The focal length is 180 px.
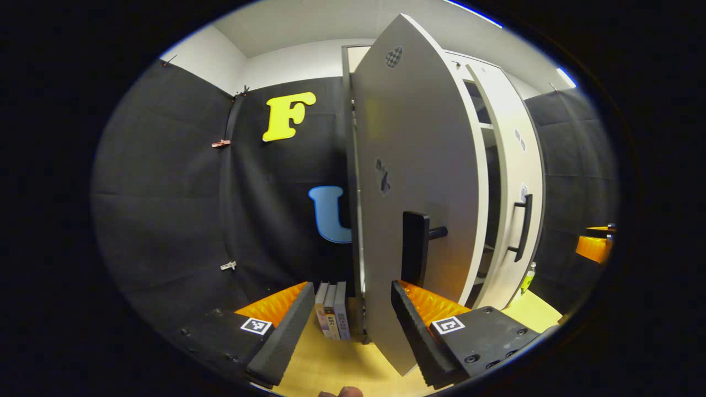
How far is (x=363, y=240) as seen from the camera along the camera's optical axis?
0.379 metres

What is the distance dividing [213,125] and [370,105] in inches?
35.05

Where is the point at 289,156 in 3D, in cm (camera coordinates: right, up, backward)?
(-32.9, 26.0, -84.7)

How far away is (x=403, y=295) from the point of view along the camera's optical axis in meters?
0.108

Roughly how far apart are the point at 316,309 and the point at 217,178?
0.829 m

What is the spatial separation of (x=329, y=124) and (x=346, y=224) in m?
0.606

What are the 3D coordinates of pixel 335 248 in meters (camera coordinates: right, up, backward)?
(-0.093, -0.297, -0.926)

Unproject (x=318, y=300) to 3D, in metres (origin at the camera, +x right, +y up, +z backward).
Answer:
(-0.119, -0.397, -0.514)

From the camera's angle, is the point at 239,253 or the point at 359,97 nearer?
the point at 359,97

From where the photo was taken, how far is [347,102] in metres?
0.346

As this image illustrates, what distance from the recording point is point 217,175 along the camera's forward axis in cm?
71.0

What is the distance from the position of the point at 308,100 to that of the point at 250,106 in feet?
1.175

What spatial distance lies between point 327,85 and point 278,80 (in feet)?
1.091

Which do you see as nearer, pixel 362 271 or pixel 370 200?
pixel 370 200

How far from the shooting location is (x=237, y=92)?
74.8 centimetres

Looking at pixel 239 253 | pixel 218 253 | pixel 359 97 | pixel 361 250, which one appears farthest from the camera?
pixel 239 253

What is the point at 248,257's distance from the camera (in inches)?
31.79

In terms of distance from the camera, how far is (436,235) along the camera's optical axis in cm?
13.9

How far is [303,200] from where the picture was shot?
883 mm

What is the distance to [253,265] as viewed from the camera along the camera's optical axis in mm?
817

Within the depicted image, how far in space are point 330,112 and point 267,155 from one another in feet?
1.406

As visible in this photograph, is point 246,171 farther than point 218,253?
Yes

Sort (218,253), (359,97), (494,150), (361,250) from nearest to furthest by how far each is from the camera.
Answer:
(359,97), (361,250), (494,150), (218,253)
